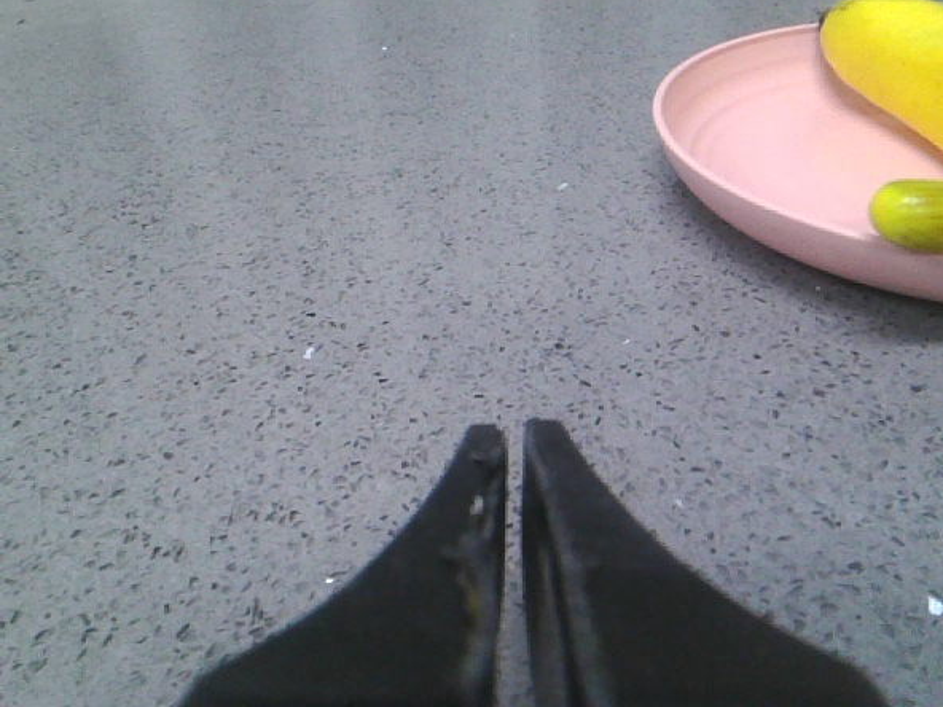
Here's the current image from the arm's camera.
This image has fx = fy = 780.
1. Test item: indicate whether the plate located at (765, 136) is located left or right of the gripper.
right
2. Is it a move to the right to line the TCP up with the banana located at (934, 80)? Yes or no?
Yes
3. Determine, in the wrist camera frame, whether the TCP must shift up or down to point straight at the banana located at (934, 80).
up
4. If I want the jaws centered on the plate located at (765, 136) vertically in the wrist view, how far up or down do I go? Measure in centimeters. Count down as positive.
-2.1
